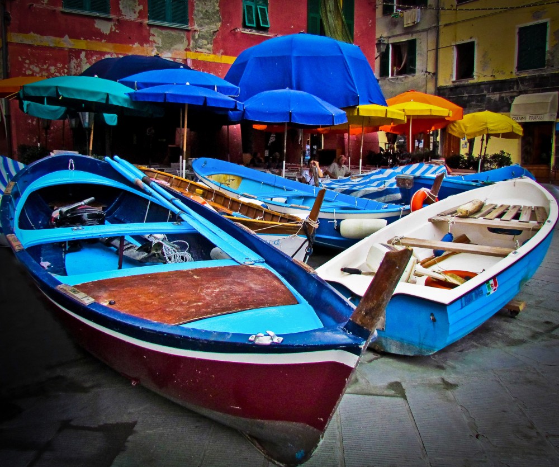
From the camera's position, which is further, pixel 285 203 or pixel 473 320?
pixel 285 203

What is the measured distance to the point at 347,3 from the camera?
16094mm

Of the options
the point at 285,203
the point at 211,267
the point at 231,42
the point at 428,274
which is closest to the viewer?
the point at 211,267

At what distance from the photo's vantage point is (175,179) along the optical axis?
765cm

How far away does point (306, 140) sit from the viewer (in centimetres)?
1532

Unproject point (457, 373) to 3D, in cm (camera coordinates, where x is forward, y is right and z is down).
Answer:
(349, 139, 109)

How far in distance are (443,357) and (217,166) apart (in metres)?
6.03

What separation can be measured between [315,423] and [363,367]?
4.44 feet

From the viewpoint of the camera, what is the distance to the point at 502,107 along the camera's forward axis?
68.5ft

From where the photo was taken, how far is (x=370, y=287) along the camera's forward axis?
83.0 inches

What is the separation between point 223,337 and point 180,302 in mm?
731

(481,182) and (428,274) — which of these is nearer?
(428,274)

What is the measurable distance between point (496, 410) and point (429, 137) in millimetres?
21779

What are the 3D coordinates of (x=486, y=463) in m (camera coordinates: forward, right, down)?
(2.48, 1.15, 1.28)

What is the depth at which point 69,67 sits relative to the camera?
11.7 m

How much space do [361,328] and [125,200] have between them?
438 centimetres

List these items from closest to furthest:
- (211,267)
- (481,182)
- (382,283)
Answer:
(382,283)
(211,267)
(481,182)

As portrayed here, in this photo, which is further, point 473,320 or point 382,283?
point 473,320

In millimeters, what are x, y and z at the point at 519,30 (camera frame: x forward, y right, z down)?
(19734, 10594, -8974)

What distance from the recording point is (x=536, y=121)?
776 inches

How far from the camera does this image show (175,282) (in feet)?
10.4

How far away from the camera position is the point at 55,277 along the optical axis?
3010 millimetres

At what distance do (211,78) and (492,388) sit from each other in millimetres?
7377
